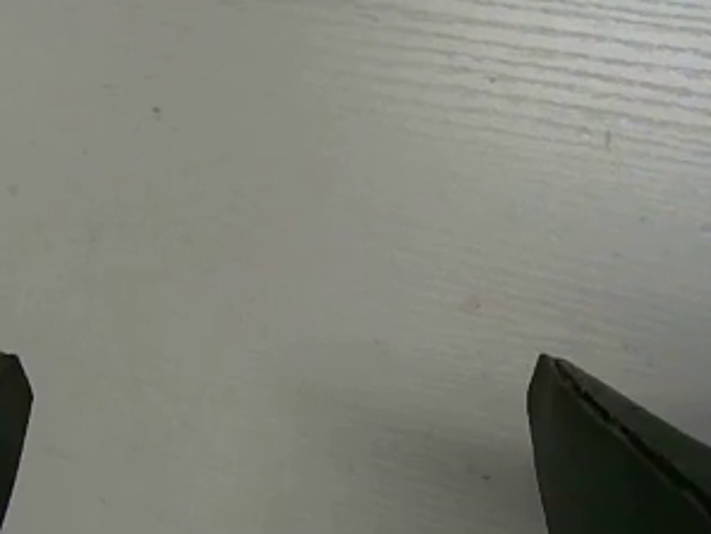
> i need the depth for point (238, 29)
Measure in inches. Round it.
12 in
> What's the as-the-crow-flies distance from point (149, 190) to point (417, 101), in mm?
102 mm
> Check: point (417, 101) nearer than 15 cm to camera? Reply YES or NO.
NO
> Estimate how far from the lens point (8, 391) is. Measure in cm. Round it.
14 cm
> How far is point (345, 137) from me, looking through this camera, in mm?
299 mm
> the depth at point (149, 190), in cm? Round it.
33 cm
